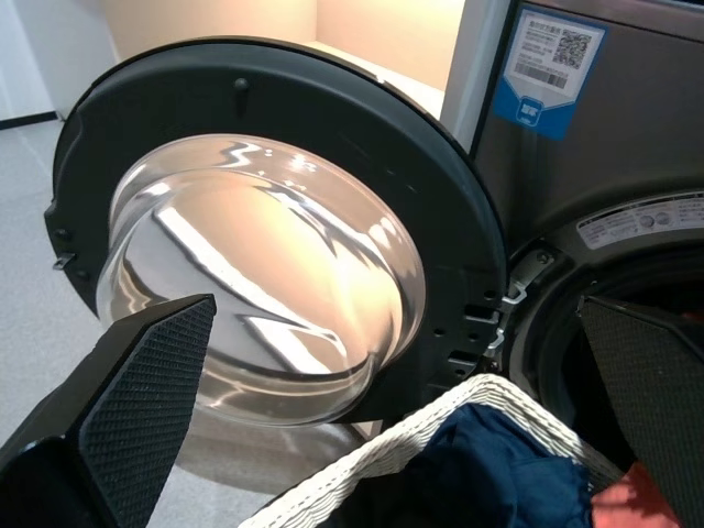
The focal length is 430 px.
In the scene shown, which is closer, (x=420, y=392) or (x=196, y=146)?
(x=196, y=146)

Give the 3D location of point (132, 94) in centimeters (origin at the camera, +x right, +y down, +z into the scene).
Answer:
(-14.8, -11.9, 29.2)

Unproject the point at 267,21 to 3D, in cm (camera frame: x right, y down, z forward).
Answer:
(-20.2, -61.2, 106.3)

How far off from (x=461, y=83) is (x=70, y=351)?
0.876 m

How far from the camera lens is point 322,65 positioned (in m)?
0.279

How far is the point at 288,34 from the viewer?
113.1cm

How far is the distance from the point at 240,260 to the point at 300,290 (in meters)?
0.053

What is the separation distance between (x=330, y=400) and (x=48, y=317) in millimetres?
806

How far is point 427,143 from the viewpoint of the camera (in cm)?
29.3

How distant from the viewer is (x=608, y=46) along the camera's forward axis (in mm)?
262

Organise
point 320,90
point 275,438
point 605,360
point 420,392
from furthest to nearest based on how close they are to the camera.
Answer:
1. point 275,438
2. point 420,392
3. point 320,90
4. point 605,360

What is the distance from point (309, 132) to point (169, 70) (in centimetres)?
9.8

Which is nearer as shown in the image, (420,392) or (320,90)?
(320,90)

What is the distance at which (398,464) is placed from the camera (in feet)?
1.211

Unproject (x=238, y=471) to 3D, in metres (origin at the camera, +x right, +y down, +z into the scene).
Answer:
(-0.179, 0.329, 0.692)

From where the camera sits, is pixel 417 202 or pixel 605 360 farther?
pixel 417 202

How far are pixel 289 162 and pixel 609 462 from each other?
0.402 meters

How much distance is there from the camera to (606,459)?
40.9 centimetres

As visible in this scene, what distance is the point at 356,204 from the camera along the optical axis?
1.032ft

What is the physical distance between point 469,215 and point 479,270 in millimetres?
53

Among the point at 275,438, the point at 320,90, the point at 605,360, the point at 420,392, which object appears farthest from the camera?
the point at 275,438

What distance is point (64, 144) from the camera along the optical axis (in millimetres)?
340

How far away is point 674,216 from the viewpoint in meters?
0.281
